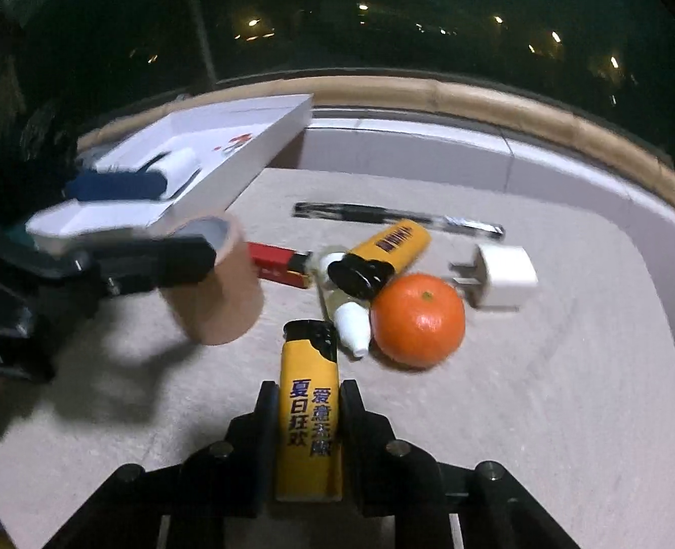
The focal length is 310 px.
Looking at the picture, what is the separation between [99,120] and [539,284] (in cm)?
96.5

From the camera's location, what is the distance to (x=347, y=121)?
38.6cm

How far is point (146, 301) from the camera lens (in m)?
0.17

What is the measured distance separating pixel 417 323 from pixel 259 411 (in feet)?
0.22

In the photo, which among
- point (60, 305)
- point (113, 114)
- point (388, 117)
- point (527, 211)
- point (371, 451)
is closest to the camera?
point (60, 305)

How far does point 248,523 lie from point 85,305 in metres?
0.10

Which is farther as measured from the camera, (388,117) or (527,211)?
(388,117)

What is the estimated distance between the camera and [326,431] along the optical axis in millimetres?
101

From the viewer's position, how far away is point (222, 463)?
6.6 cm

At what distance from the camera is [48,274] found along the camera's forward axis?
0.06 metres

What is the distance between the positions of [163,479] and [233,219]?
11.5 cm

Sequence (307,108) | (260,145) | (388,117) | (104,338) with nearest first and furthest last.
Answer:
1. (104,338)
2. (260,145)
3. (307,108)
4. (388,117)

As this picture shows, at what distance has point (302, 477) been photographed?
88mm

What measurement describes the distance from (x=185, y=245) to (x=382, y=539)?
12.9 cm

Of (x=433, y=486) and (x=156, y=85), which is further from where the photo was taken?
(x=156, y=85)

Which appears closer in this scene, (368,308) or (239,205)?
(368,308)

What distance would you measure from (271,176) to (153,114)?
0.36 metres

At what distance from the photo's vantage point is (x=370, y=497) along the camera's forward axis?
0.06 m

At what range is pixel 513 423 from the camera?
0.11 metres

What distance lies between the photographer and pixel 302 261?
163 millimetres

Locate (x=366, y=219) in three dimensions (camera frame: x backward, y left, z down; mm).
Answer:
(-211, -20, -37)

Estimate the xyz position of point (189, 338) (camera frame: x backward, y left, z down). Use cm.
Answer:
(-15.2, 8.0, 3.3)

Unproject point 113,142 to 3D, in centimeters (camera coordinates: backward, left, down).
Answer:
(-47.1, 44.2, -28.7)
